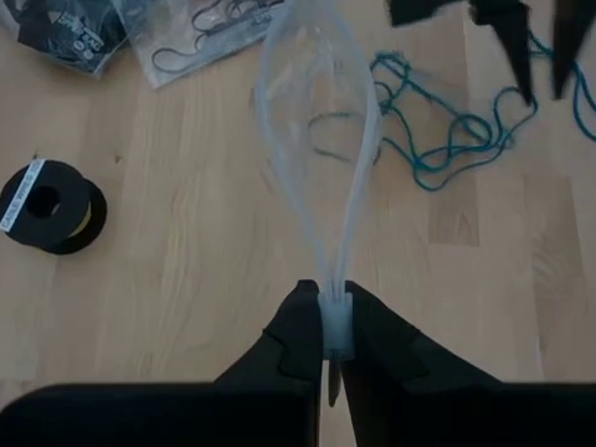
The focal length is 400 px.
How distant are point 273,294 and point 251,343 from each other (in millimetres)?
41

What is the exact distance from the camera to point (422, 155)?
0.35 m

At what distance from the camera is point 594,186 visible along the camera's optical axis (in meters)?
0.35

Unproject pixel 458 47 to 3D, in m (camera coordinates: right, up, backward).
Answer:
(0.154, 0.168, -0.385)

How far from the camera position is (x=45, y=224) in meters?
0.29

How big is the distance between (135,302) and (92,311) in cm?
3.4

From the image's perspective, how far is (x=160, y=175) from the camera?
34.2 cm

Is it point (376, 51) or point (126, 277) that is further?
point (376, 51)

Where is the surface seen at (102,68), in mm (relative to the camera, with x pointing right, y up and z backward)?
(-172, 136, -351)

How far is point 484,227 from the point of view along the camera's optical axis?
0.34m

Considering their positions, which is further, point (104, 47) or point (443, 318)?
point (104, 47)

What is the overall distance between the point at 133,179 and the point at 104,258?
70 millimetres

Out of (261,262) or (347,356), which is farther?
(261,262)

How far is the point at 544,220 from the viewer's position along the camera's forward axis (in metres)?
0.34

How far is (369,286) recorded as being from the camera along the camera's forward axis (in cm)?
32.3

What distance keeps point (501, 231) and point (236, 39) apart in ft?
0.96

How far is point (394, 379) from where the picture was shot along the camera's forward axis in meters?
0.06
